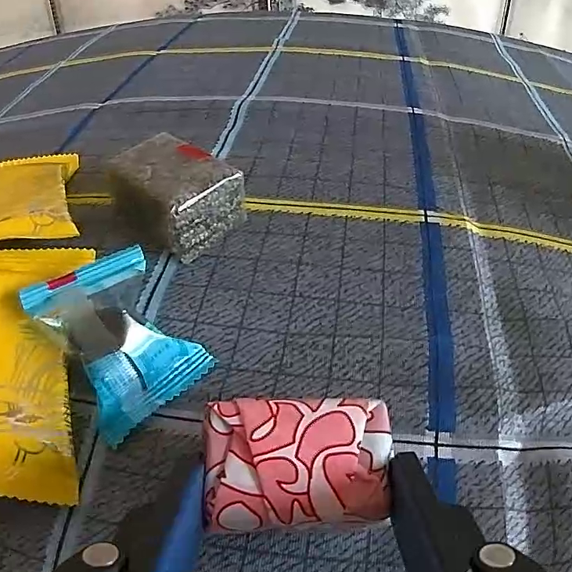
The pink roll at 286,463 measures 3 cm across.
A ruler laid along the pink roll at 286,463 would read about 4 cm.
Looking through the camera, the pink roll at 286,463 is about 11 cm away.
